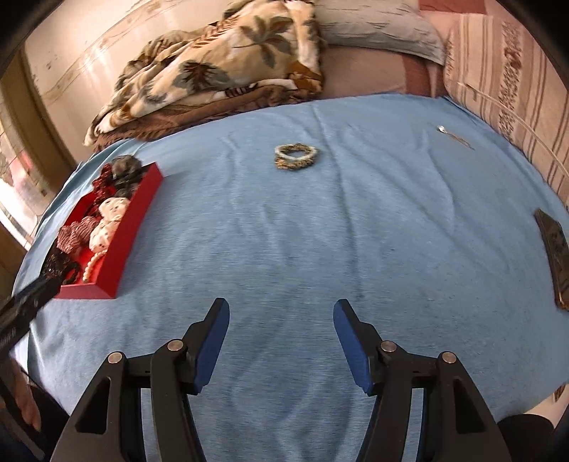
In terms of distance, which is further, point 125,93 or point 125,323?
point 125,93

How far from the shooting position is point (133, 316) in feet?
0.57

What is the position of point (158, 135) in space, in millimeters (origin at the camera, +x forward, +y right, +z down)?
(500, -353, -317)

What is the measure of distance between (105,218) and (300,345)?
1.023 feet

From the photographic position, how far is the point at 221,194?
26.9cm

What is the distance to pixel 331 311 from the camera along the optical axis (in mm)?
154

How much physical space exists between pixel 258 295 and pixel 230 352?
5.2cm

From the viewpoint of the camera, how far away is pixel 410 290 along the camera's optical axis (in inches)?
5.88

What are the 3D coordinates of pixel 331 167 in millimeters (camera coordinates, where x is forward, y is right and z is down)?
(263, 66, -100)

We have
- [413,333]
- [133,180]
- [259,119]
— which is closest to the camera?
[413,333]

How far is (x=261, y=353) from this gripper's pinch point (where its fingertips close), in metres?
0.04

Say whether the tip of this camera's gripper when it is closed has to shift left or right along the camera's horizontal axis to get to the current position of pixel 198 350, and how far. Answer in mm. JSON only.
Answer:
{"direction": "left", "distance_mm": 32}

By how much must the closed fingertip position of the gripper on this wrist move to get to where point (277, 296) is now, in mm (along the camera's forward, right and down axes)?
(41, -3, 4)

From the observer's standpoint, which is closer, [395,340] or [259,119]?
[395,340]

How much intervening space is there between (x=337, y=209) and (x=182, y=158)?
317 mm

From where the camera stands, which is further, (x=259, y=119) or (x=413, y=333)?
(x=259, y=119)

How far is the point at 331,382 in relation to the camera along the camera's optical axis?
12.1 centimetres

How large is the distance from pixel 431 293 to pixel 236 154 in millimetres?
324

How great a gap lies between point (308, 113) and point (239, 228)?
319 mm

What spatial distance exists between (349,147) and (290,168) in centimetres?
9.8

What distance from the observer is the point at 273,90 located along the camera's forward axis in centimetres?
43.9

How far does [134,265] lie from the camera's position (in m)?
0.22

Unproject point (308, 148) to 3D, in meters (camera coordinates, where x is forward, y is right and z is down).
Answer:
(0.288, 0.040, -0.139)

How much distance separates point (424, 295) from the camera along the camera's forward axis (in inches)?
5.64

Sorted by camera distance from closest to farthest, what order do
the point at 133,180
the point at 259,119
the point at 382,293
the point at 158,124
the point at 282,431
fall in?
the point at 282,431
the point at 382,293
the point at 133,180
the point at 259,119
the point at 158,124

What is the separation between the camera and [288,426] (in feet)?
0.35

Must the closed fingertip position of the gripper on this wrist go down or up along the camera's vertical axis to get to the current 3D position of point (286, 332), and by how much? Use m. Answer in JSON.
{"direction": "down", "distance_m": 0.026}
